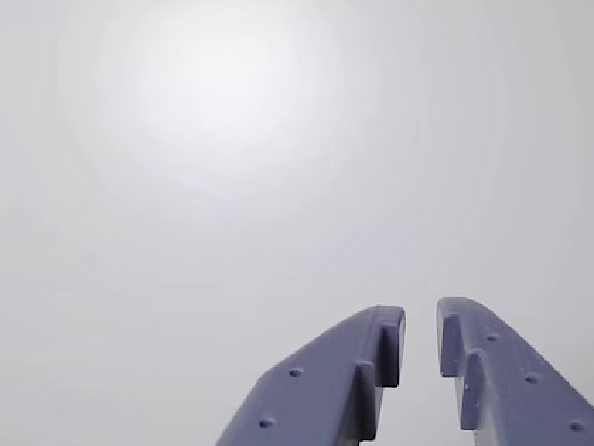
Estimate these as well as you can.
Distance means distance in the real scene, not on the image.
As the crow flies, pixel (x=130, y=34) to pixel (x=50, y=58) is 3.7 cm.
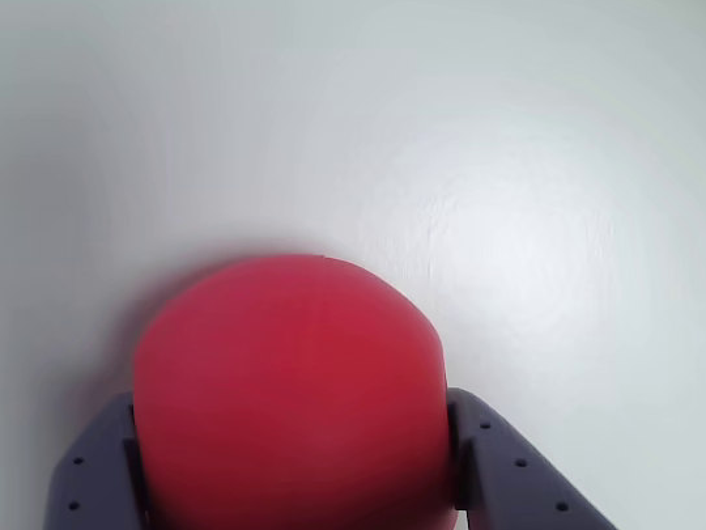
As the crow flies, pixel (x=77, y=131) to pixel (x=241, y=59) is 3.7 cm.
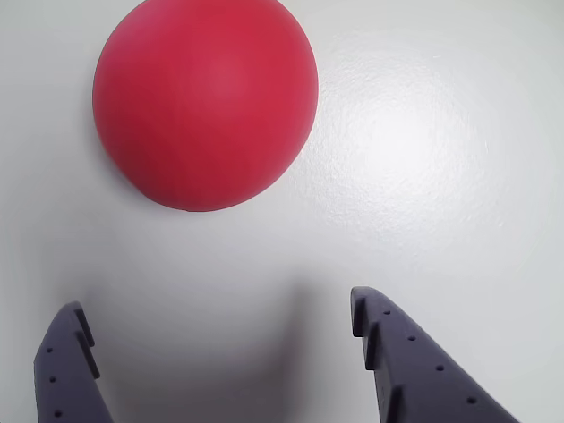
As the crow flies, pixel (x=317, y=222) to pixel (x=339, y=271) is 1.6 cm.
